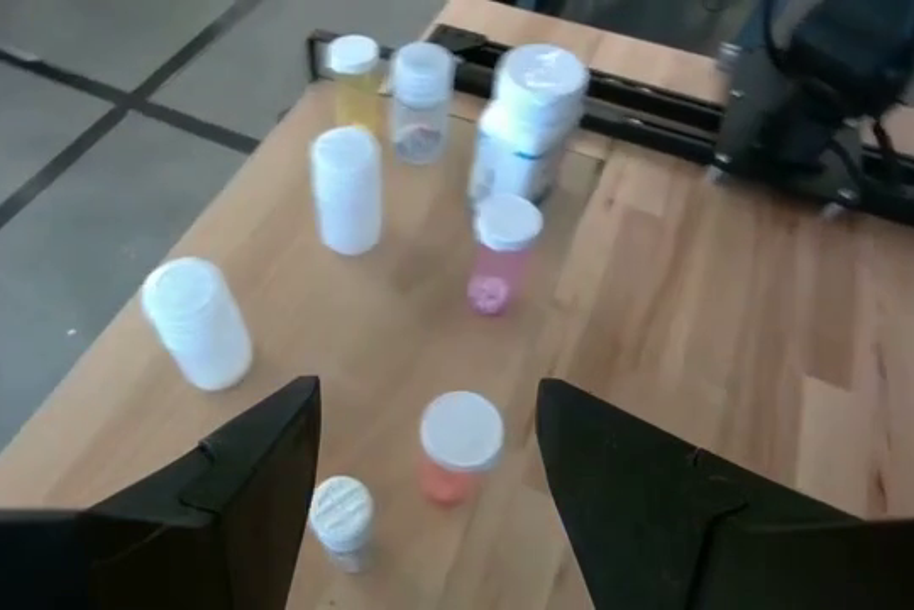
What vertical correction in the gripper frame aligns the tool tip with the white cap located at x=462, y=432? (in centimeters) 4.4 cm down
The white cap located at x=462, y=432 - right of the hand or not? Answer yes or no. yes
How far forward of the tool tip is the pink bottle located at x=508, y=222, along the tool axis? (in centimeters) roughly 13.2 cm
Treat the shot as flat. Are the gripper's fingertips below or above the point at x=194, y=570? above
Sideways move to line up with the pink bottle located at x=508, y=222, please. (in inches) 1.5 in to the right
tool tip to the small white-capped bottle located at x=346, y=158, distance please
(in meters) roughly 0.172 m
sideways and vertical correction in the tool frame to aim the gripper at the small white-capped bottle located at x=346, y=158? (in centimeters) 3.1 cm to the left, 3.5 cm up
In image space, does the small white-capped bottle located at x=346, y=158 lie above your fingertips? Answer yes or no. yes
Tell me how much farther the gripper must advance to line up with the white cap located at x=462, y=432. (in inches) roughly 2.3 in
